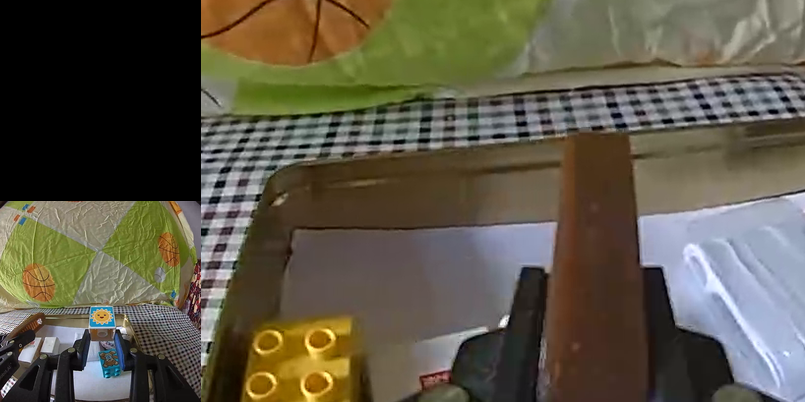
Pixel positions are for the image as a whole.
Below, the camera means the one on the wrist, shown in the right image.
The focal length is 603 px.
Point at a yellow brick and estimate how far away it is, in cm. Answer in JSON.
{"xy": [304, 373], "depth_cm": 14.0}
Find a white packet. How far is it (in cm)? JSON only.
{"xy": [781, 308], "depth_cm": 20.0}
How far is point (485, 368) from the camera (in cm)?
8.8
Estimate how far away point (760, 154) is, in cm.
26.7
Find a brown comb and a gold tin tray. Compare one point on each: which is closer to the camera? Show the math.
Brown comb: pixel (592, 299), depth ≈ 9.8 cm
Gold tin tray: pixel (275, 210), depth ≈ 20.5 cm
Depths: 9.8 < 20.5
Closer: brown comb
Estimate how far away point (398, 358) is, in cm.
16.3
